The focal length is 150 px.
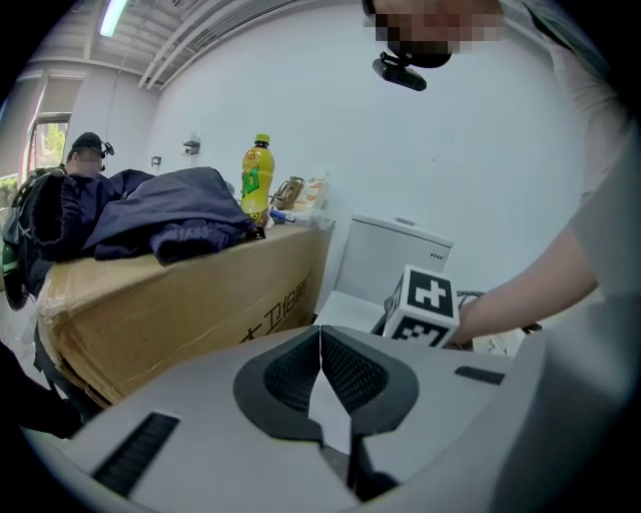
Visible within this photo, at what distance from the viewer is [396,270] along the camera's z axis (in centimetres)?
48.4

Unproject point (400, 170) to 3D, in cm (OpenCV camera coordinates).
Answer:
(35.9, -37.7, 58.0)

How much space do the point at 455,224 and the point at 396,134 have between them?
0.493 m

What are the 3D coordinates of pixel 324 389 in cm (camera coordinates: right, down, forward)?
(0.8, 26.1, 23.7)

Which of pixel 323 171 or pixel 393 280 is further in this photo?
pixel 323 171

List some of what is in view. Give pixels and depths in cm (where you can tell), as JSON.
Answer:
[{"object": "dark jacket", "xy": [160, 211]}, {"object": "yellow bottle", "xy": [255, 178], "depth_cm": 26.2}]

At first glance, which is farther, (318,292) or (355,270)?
(318,292)

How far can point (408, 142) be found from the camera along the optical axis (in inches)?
20.97

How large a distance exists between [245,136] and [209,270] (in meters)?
1.070

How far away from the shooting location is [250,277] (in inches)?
9.63

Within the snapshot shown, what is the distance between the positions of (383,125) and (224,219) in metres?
0.787

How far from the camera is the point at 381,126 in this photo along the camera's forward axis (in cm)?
54.9

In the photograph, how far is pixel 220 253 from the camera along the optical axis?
0.164 m

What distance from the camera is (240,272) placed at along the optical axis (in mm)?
215

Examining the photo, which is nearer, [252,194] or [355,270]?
[252,194]

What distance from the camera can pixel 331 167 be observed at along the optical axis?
676 mm

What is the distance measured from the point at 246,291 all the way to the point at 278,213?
11.38 inches

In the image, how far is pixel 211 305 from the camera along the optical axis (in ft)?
0.574
